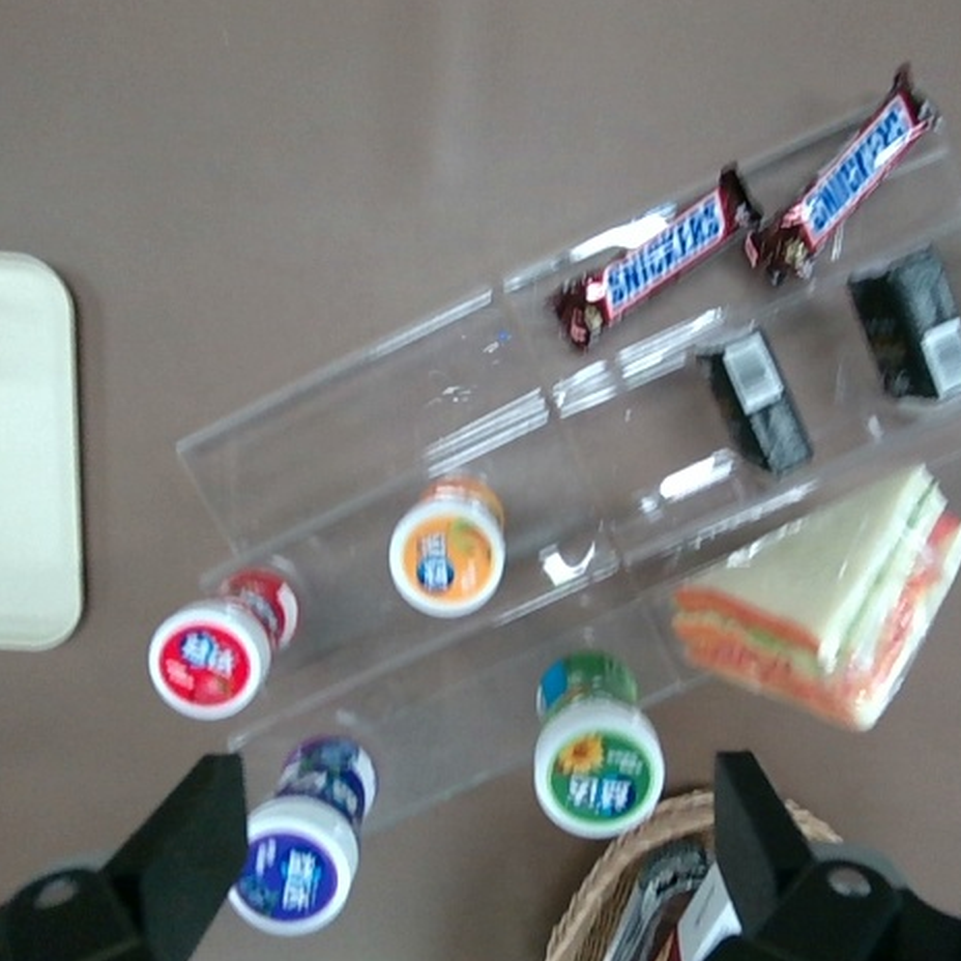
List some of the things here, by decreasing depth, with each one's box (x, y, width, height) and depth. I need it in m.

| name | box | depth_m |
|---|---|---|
| chocolate bar | [551, 166, 211, 182] | 0.487 |
| chocolate bar | [746, 64, 192, 222] | 0.479 |
| chocolate bar | [698, 331, 114, 143] | 0.400 |
| white plastic bottle | [149, 567, 151, 154] | 0.388 |
| white plastic bottle | [389, 474, 116, 143] | 0.382 |
| white plastic bottle | [230, 737, 147, 199] | 0.338 |
| white plastic bottle | [534, 650, 131, 189] | 0.334 |

